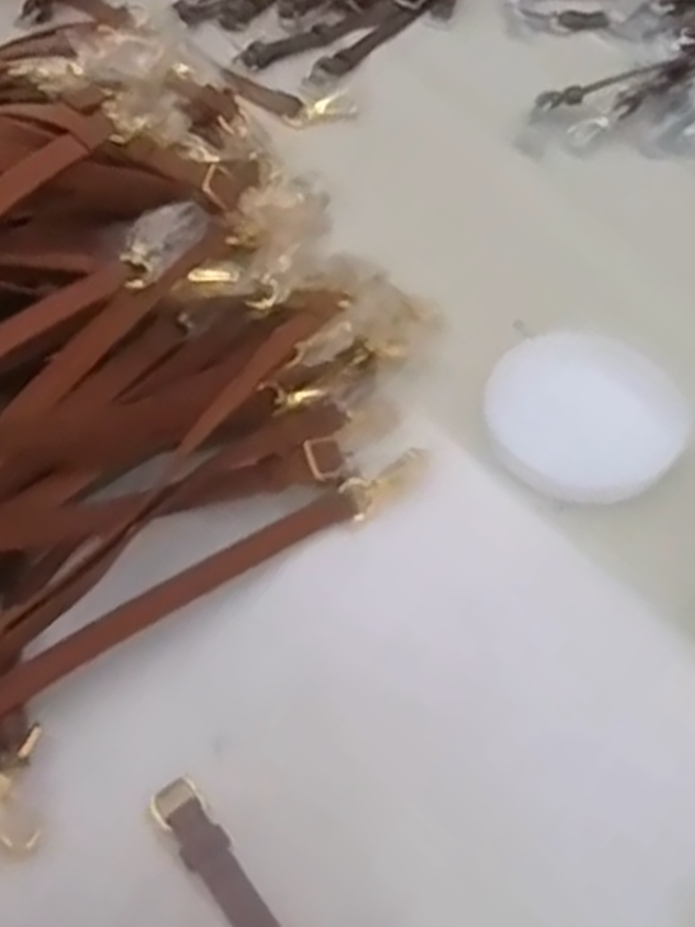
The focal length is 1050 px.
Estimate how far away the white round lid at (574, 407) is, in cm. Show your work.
Edge pixels: (482, 416), (690, 416)
True size ≈ 12.0 cm
Apparent size = 690 − 482 = 208 px
Distance from the camera = focal length × true size ÷ apparent size = 1050 × 12.0 ÷ 208 = 60.6 cm
